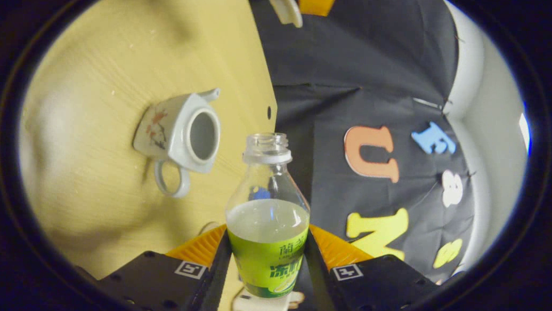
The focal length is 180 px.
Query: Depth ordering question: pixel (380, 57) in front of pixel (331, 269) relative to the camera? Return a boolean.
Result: False
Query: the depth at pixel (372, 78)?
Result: Roughly 90.4 centimetres
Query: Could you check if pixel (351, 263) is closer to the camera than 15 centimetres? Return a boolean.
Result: True
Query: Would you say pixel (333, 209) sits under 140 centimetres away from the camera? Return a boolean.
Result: True
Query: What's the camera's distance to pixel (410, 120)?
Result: Roughly 86.5 centimetres
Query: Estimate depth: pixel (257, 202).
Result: Roughly 10.2 centimetres
